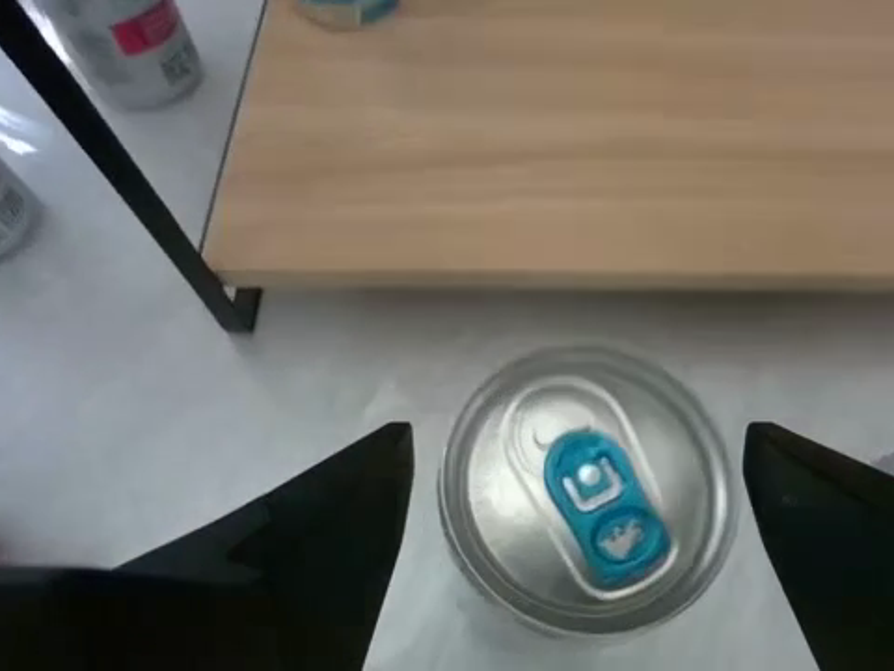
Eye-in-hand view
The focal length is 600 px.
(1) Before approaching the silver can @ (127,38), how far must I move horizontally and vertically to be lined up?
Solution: 197 mm to the left, 94 mm up
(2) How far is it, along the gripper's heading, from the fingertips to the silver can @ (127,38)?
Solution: about 217 mm
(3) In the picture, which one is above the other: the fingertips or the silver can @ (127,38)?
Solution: the silver can @ (127,38)
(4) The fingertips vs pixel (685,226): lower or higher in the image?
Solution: lower
